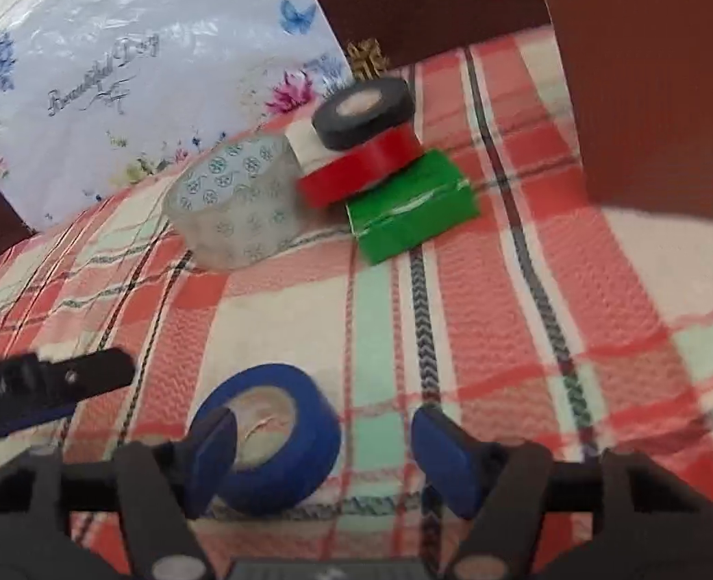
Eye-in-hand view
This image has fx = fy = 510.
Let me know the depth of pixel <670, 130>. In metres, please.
0.156
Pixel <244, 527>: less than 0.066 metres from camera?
no
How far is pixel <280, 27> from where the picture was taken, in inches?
16.7
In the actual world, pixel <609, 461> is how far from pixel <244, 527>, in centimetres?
12.7
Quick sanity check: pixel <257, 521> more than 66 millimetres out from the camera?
yes
